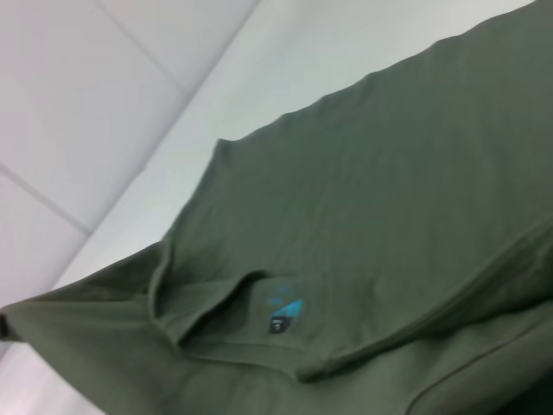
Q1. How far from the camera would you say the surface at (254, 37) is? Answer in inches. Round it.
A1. 43 inches from the camera.

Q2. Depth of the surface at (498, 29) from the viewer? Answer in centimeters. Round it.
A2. I'd say 46 centimeters.

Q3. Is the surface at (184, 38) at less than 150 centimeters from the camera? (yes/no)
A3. yes

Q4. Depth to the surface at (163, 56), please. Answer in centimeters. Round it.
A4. Depth: 112 centimeters.

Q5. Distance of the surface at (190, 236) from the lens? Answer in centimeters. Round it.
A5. 62 centimeters, roughly.

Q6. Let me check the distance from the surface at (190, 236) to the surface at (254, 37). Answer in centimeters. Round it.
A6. roughly 63 centimeters

